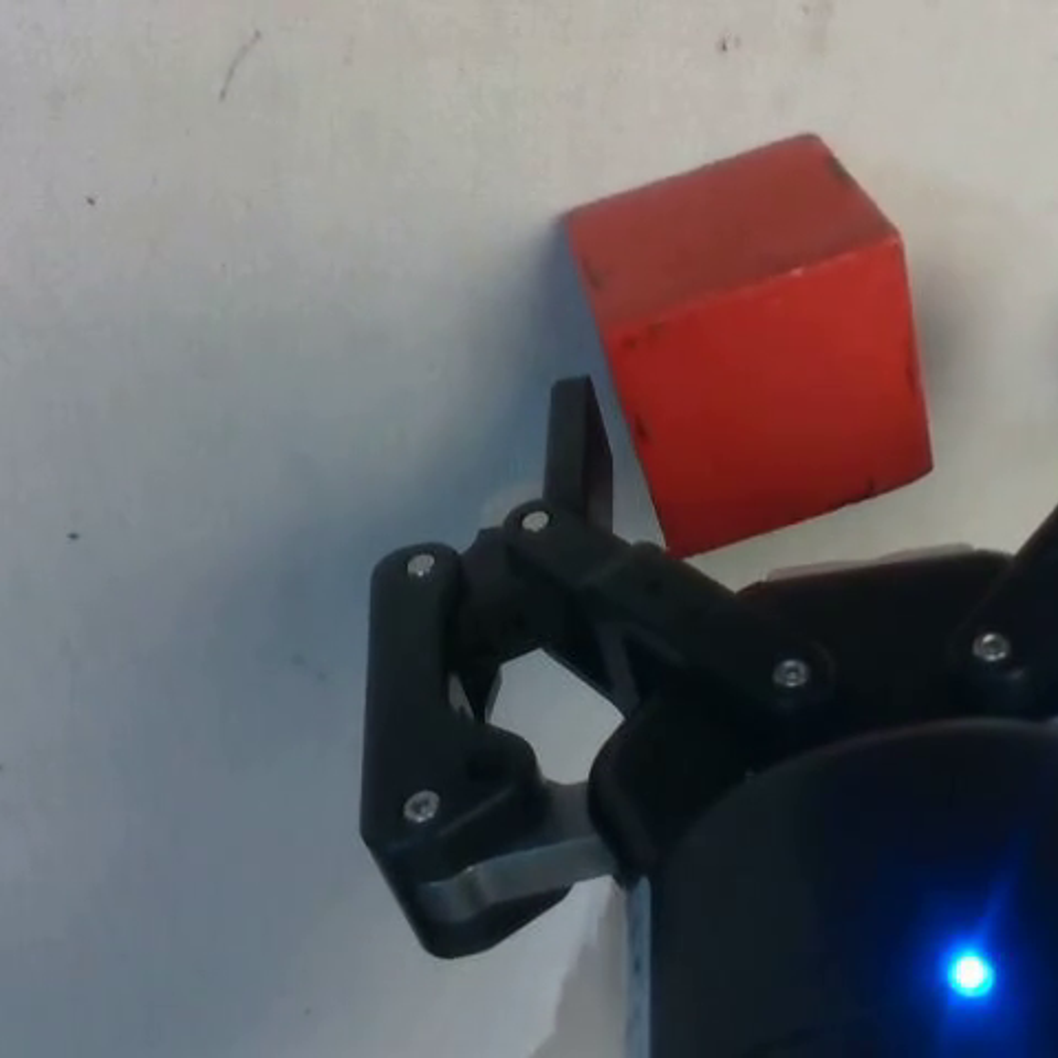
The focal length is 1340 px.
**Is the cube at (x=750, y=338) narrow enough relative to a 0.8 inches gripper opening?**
no

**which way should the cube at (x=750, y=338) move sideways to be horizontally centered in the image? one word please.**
left

